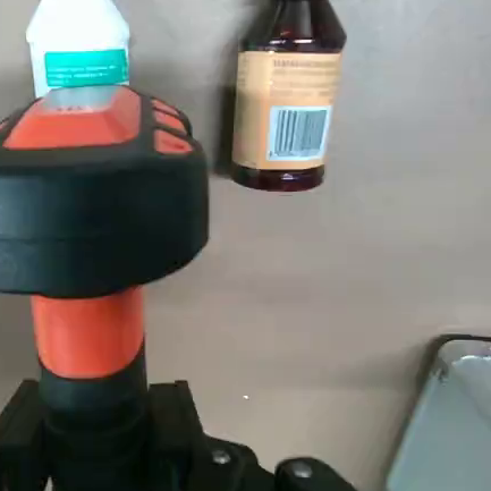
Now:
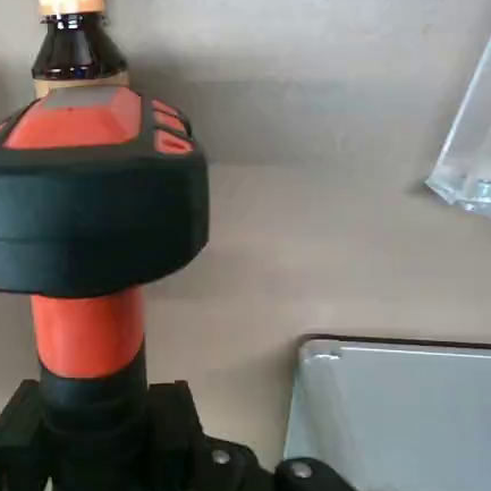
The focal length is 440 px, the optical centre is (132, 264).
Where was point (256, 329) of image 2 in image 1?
[394, 329]
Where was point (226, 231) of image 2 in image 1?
[386, 227]
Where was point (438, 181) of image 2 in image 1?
out of view
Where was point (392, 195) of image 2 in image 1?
out of view
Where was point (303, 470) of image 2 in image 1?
on the gripper
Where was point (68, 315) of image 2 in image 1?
moved
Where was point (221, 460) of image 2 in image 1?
on the gripper
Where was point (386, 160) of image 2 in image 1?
out of view
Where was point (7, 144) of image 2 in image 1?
on the gripper
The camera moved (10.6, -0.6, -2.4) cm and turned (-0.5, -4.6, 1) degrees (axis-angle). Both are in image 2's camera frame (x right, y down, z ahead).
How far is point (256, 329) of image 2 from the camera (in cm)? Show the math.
In image 1: (394, 329)
Lens distortion: small
Without the rotation = (394, 329) rotated by (0.5, 4.6, -1) degrees = (445, 323)
Shift in x = 445 - 256 = 189 px
Pixels from centre = 445 - 132 = 313 px
Depth = (focal length × move right - pixels from centre × move ahead) / shift = (440 × 10.6 - 313 × (-2.4)) / 189 = (4664 - (-751.2)) / 189 = 5415.2 / 189 = 28.7 cm
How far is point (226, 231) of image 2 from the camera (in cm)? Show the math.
In image 1: (386, 227)
Lens distortion: small
Without the rotation = (386, 227) rotated by (0.5, 4.6, -1) degrees = (435, 216)
Shift in x = 435 - 226 = 209 px
Pixels from centre = 435 - 132 = 303 px
Depth = (focal length × move right - pixels from centre × move ahead) / shift = (440 × 10.6 - 303 × (-2.4)) / 209 = (4664 - (-727.2)) / 209 = 5391.2 / 209 = 25.8 cm
